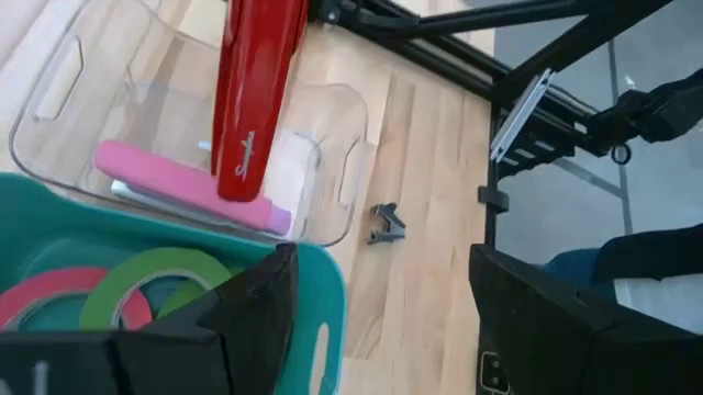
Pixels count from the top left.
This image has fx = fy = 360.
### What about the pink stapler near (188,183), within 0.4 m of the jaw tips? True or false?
True.

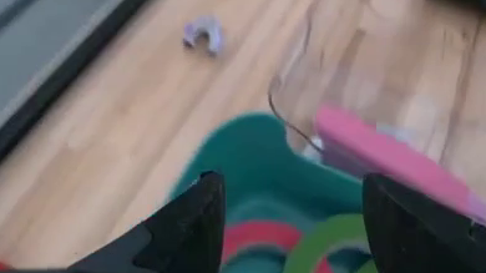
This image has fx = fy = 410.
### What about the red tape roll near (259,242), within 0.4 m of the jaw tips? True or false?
True.

